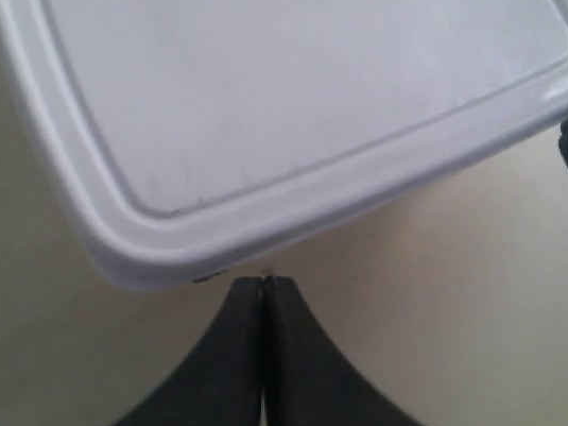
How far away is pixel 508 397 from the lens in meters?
0.206

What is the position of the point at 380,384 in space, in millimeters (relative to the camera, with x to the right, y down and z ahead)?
(35, 62, 198)

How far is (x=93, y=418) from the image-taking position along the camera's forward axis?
176 mm

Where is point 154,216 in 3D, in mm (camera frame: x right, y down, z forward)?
(-31, 1, 126)

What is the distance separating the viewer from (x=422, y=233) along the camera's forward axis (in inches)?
8.50

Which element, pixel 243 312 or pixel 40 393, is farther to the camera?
pixel 40 393

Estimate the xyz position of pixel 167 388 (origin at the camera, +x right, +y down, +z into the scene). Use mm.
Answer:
(-16, 24, 75)

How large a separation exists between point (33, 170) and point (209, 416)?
6.08 inches

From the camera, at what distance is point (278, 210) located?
0.133 metres

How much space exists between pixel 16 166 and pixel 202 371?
0.146m

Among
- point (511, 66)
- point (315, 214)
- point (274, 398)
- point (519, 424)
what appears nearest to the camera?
point (274, 398)

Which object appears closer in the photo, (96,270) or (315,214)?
(315,214)

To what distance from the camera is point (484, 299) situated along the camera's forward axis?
8.44 inches

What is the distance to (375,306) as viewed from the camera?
205 mm

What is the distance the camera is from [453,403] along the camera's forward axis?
0.662 ft

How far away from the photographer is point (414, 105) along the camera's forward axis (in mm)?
152

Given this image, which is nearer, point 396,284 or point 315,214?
point 315,214

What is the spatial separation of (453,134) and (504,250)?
0.091 metres

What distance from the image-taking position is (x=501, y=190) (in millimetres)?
228

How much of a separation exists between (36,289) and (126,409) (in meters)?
0.051

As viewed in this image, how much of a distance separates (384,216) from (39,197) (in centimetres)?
13.3

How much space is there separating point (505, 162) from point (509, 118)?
3.21 inches

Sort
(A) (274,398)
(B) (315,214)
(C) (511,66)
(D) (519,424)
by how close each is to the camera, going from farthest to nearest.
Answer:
(D) (519,424) → (C) (511,66) → (B) (315,214) → (A) (274,398)
